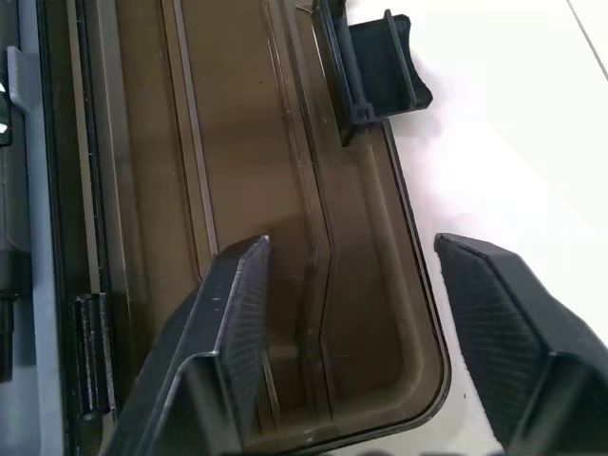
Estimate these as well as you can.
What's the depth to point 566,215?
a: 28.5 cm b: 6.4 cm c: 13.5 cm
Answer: c: 13.5 cm
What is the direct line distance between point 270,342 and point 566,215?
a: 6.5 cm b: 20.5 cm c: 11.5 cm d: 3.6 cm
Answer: c: 11.5 cm
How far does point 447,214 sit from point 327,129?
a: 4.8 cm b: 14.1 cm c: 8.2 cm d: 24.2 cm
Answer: a: 4.8 cm
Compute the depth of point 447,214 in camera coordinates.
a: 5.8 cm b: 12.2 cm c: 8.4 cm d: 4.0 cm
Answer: b: 12.2 cm
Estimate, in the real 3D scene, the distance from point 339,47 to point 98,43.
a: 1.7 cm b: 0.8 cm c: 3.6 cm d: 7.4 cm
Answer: d: 7.4 cm
